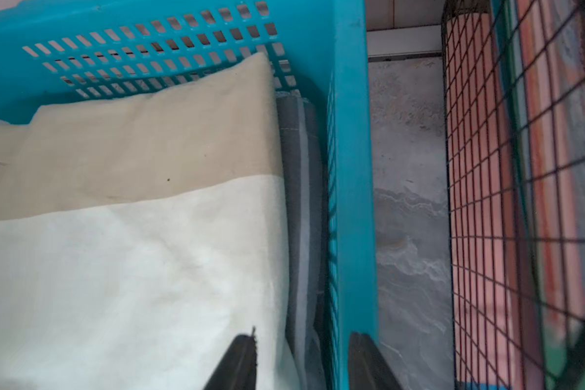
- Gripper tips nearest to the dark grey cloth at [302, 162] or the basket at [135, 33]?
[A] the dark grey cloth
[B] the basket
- A
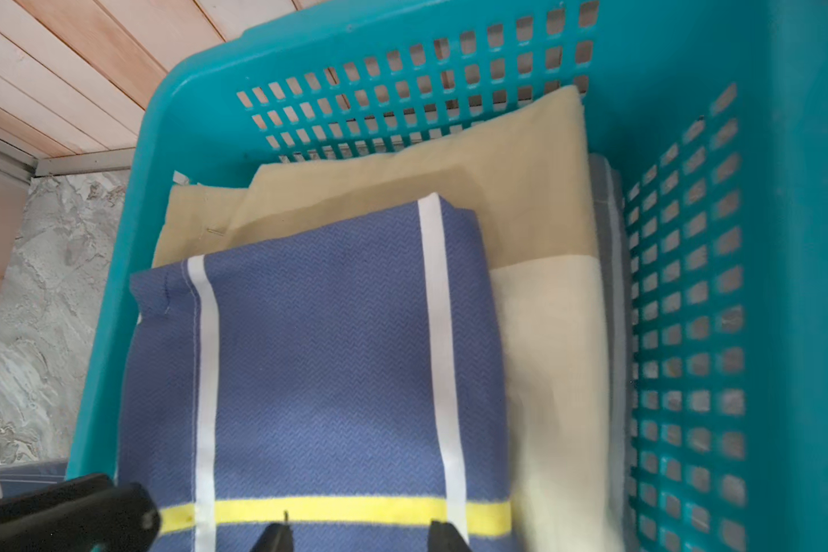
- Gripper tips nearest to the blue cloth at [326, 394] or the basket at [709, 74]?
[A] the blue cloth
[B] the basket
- A
